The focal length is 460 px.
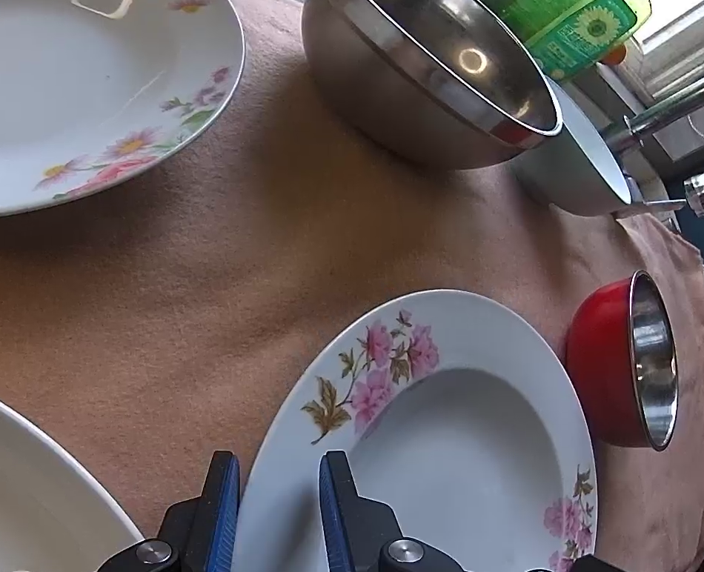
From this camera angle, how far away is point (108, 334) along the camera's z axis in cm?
12.5

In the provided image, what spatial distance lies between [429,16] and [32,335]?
0.254 metres

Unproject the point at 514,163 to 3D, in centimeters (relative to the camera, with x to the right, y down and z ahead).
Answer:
(11.5, -8.7, 29.8)

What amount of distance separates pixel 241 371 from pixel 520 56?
23.9 cm

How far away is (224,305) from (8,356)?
74 mm

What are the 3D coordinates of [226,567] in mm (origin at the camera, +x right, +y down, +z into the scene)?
(-25, 59, 80)

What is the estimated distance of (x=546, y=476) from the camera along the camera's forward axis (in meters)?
0.191

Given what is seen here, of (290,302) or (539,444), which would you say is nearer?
(290,302)

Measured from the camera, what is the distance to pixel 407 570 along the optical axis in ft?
0.223

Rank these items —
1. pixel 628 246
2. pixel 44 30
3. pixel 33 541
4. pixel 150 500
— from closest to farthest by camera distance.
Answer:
1. pixel 33 541
2. pixel 150 500
3. pixel 44 30
4. pixel 628 246

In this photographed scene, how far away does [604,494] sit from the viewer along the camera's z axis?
25.4 cm

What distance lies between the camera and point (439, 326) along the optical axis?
0.538 ft

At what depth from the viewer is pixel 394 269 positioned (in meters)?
0.198

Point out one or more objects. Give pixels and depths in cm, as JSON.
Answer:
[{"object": "small flowered plate", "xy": [445, 447], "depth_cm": 16.8}, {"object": "big steel bowl", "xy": [430, 55], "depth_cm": 15.1}, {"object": "white bowl", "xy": [585, 166], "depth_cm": 24.5}, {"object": "large flowered plate", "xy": [22, 70], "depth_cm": 13.5}, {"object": "green soap bottle", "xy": [578, 10], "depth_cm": 30.4}]

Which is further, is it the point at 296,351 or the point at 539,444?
the point at 539,444

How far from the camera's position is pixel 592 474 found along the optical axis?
20.0cm

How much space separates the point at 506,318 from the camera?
0.186 m

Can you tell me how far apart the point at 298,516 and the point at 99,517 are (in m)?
0.054
